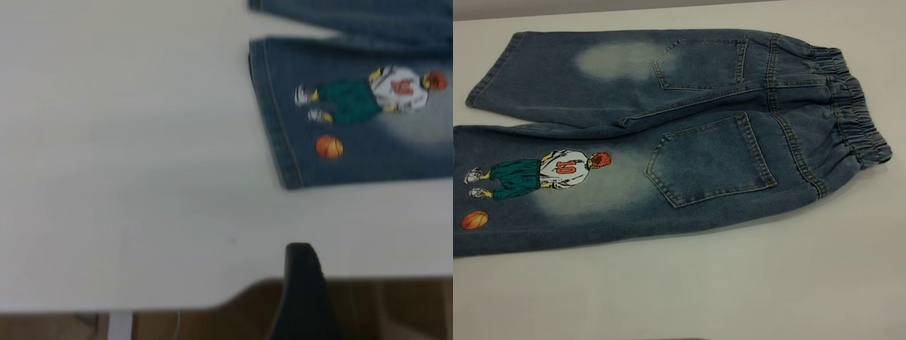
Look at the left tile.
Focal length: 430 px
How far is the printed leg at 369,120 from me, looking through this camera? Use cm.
41.2 cm.

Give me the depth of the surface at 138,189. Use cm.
38.7 cm.

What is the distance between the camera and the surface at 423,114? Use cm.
41.5 cm.

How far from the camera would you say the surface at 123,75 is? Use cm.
45.7 cm.

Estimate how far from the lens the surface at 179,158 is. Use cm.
40.2 cm.

